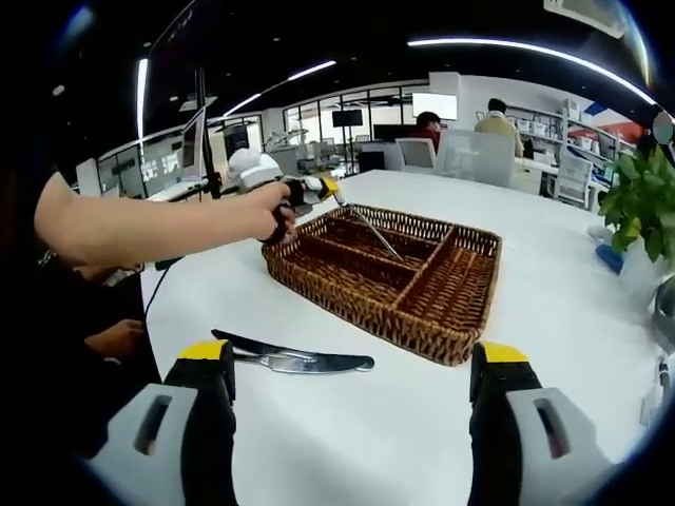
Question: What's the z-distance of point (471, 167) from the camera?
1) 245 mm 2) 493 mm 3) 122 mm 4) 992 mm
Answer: 4

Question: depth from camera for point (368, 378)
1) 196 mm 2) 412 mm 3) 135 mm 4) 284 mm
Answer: 1

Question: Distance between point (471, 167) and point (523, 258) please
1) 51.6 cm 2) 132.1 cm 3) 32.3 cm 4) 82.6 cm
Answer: 4

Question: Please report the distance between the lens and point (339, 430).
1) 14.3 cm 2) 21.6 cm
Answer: 1

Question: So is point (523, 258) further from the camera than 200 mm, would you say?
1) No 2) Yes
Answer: 2

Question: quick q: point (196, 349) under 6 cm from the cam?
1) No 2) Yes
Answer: 1

